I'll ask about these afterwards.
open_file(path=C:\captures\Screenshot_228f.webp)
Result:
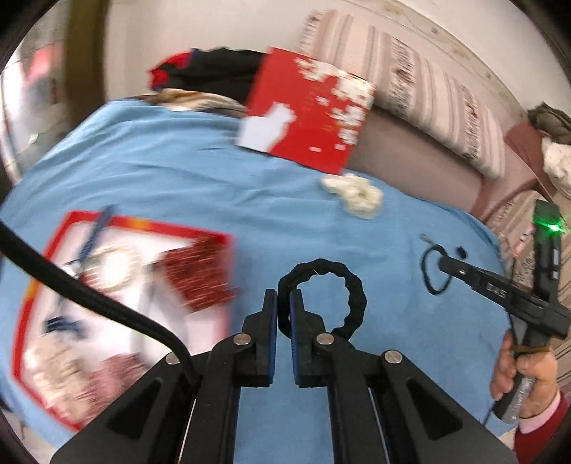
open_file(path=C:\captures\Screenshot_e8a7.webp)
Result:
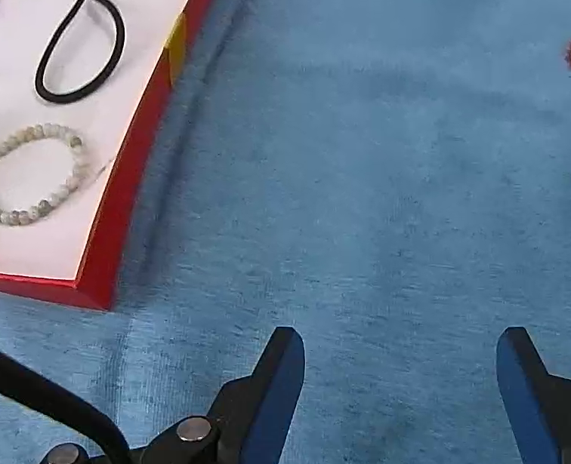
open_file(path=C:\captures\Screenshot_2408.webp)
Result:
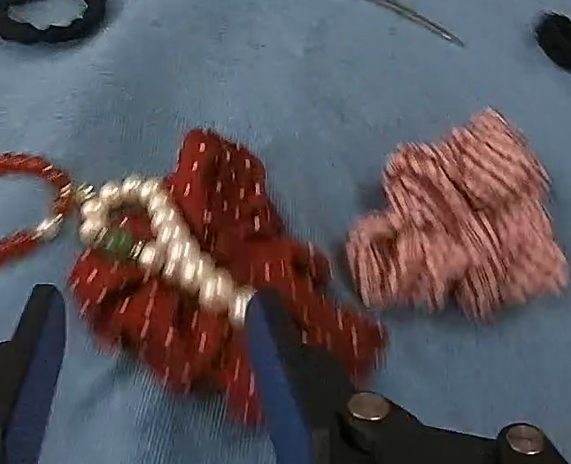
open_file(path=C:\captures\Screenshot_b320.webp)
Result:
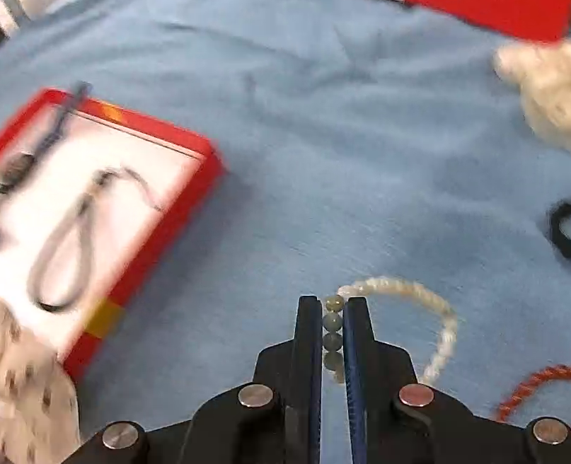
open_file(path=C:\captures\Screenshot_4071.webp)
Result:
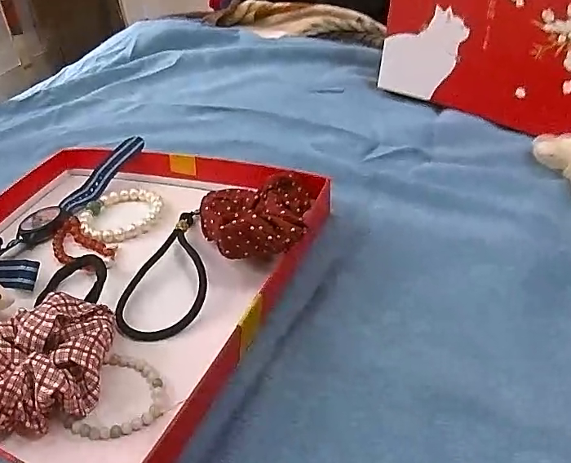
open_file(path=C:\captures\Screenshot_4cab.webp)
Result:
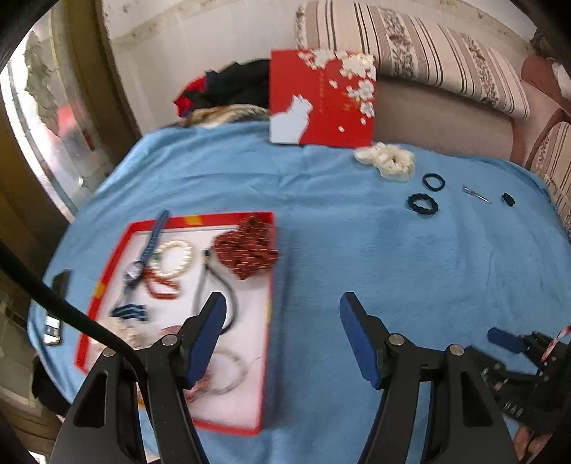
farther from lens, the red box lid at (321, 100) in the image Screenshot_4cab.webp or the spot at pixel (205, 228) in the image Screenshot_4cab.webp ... The red box lid at (321, 100) in the image Screenshot_4cab.webp.
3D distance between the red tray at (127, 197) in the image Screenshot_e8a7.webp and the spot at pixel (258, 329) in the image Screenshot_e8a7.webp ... 7.5 centimetres.
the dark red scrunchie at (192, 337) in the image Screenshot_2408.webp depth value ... 15.7 centimetres.
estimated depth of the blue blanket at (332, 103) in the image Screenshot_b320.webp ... 32.6 centimetres.
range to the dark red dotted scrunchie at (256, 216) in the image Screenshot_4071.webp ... 29.2 centimetres.
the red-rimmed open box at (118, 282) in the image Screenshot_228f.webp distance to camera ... 19.4 centimetres.
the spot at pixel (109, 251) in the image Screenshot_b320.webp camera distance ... 28.9 centimetres.
